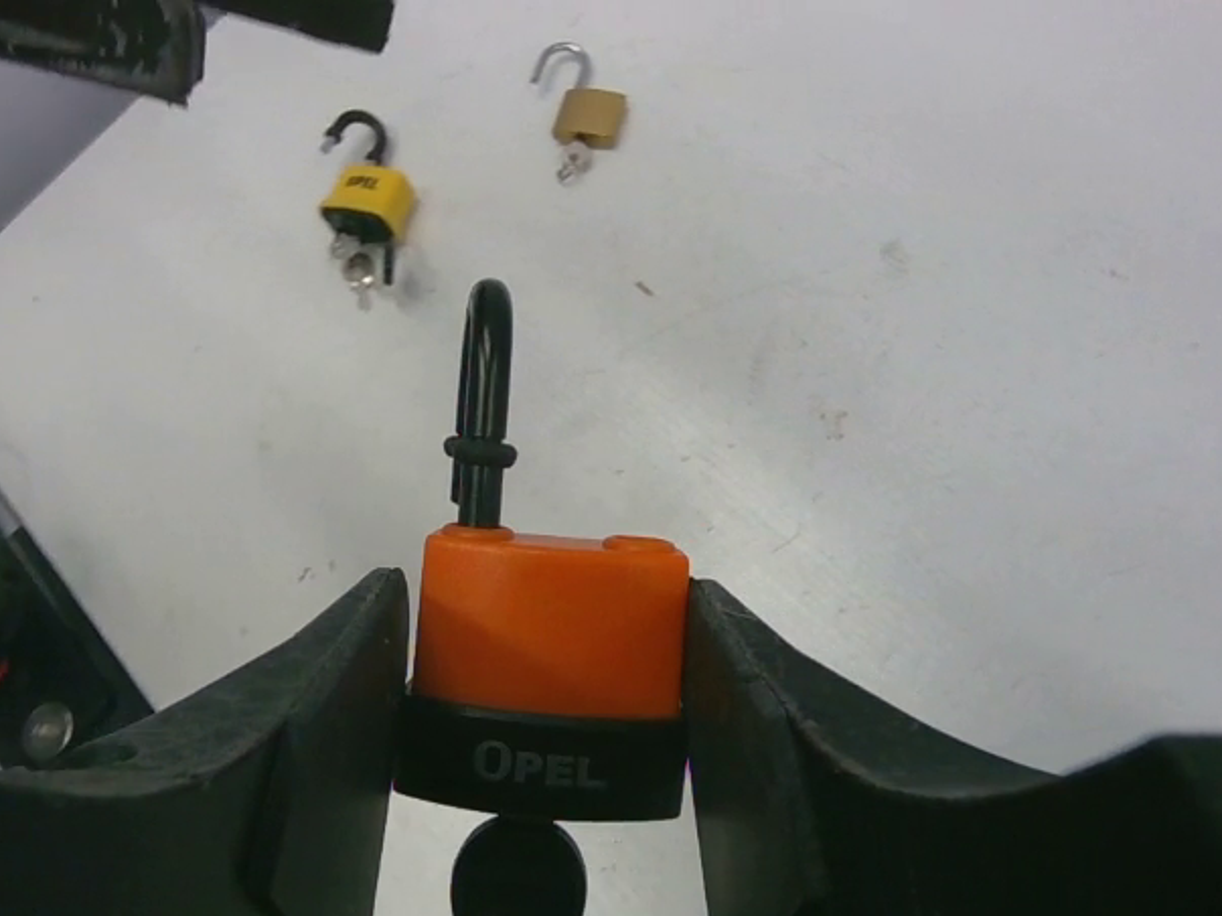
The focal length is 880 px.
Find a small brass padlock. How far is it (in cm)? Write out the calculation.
Pixel: (594, 110)
Edges: (557, 114), (624, 96)
Size in pixels = √((624 − 557)² + (114 − 96)²) = 69 px
Real size ≈ 4.0 cm
Distance = focal length × real size ÷ size in pixels = 880 × 4.0 ÷ 69 = 51.0 cm
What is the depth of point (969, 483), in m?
0.409
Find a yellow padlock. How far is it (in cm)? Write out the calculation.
Pixel: (367, 207)
Edges: (321, 206), (414, 209)
Size in pixels = √((414 − 321)² + (209 − 206)²) = 93 px
Real size ≈ 5.3 cm
Distance = focal length × real size ÷ size in pixels = 880 × 5.3 ÷ 93 = 50.2 cm
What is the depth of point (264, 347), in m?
0.526
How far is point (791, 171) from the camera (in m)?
0.479
